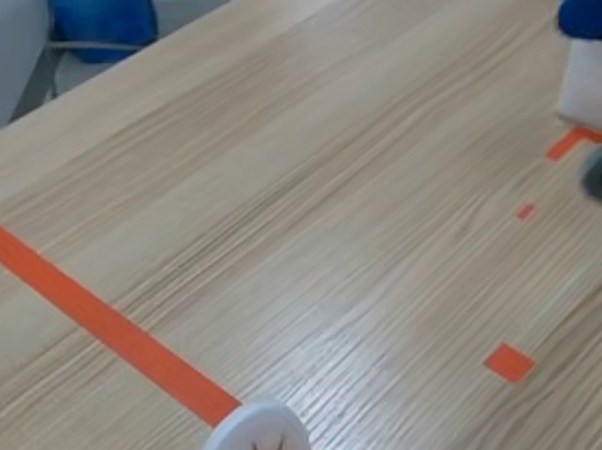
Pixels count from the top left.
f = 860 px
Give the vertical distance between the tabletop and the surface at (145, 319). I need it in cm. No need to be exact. 0 cm
